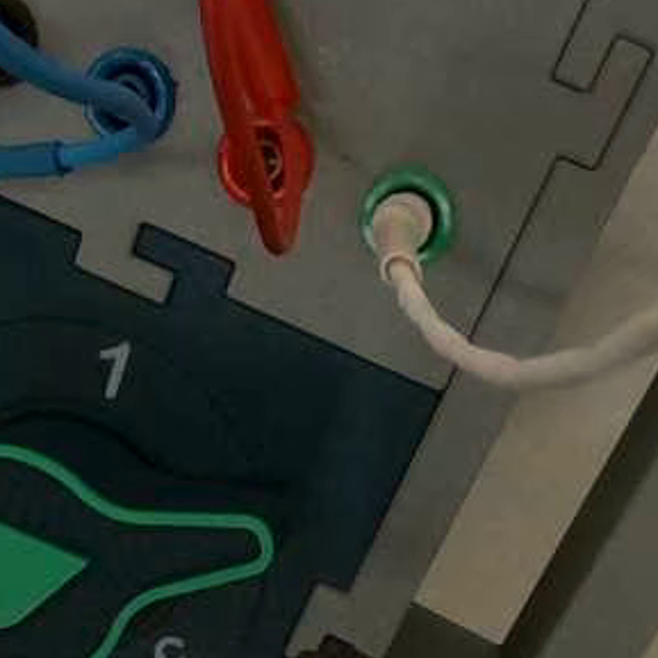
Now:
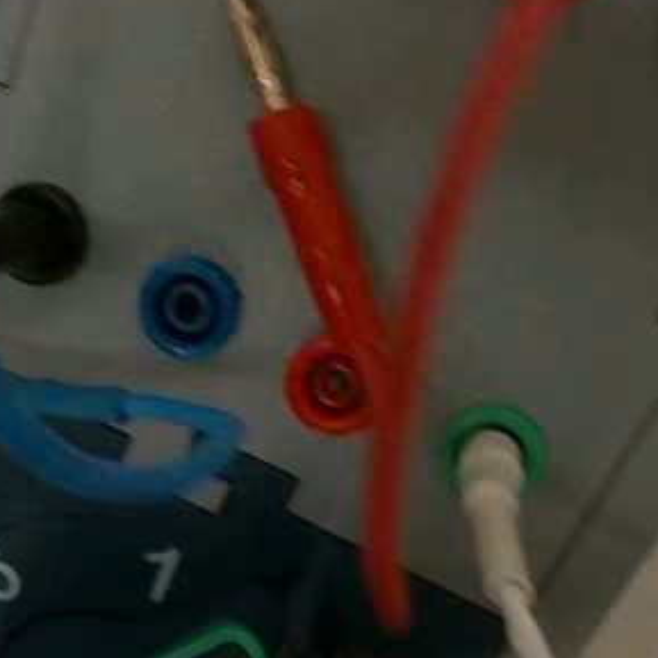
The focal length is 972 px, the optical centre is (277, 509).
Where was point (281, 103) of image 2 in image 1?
out of view
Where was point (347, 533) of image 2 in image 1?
[283, 313]
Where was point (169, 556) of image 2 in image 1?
[121, 351]
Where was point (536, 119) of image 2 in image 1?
out of view
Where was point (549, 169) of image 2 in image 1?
out of view
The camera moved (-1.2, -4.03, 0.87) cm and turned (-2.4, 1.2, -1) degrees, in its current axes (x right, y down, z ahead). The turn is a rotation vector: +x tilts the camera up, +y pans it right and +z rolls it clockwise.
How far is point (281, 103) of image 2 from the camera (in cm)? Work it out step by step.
Match in image 1: out of view, so can't triangulate
Estimated depth ≈ 11.6 cm
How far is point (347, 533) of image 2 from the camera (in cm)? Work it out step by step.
Match in image 1: (283, 313)
Lens distortion: small
With the camera's turn undone = (283, 313) rotated by (2.4, -1.2, 1) degrees = (266, 270)
Shift in y = 270 - 533 = -263 px
Pixels from centre = 270 - 509 = -239 px
Depth = (focal length × move down - pixels from centre × move ahead) / shift = (972 × (-4.03) - (-239) × 0.87) / (-263) = (-3917.16 - (-207.93)) / (-263) = -3709.23 / (-263) = 14.1 cm
